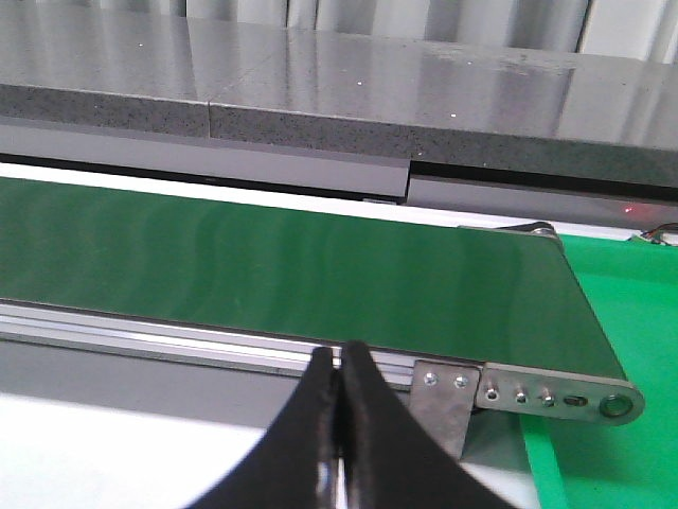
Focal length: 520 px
Q: Align with the green tray seen at (626,308): left or right?
A: Pretty sure it's right.
Q: how far till the fingertips are even with the green tray seen at (626,308)
A: About 30.4 cm along the axis.
